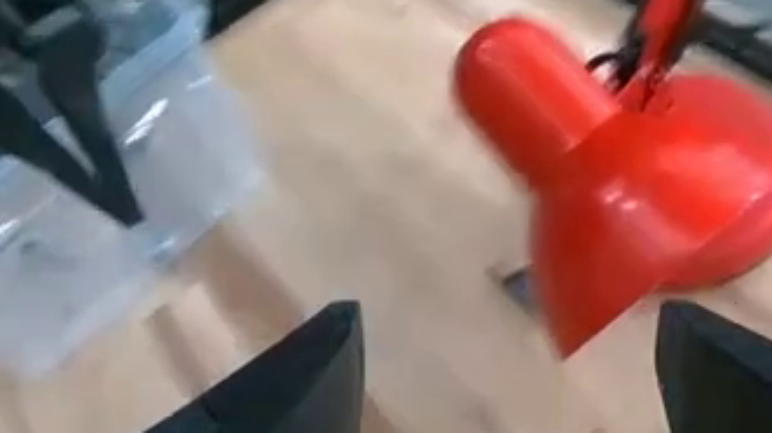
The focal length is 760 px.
**Question:** Lateral offset direction of the red lamp shade at 665,181 relative to the TCP: left or right? Format: JSON
**Answer:** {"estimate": "right"}

**Question:** What's the along-axis gap between the gripper tips and the red lamp shade at 665,181? Answer in centimetres. Format: JSON
**Answer:** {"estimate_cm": 16.8}

